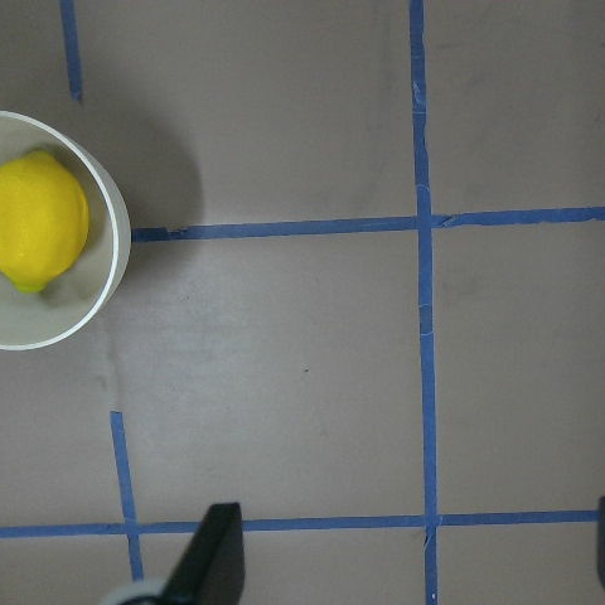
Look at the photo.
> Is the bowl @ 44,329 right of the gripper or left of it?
left
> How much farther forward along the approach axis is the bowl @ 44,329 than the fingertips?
about 235 mm
